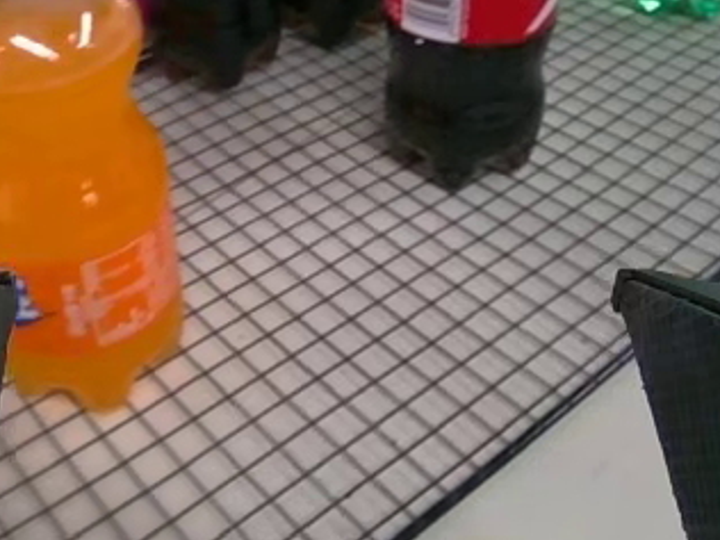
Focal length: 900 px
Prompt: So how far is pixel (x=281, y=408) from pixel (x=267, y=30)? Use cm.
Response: 18.3 cm.

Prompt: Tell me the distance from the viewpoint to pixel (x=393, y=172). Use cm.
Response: 35.0 cm.

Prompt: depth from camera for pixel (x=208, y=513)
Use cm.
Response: 24.2 cm.

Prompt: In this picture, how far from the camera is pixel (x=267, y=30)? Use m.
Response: 0.379 m.

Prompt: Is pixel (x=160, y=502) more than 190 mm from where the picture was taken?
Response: Yes.

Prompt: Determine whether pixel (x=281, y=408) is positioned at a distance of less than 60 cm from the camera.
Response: Yes.

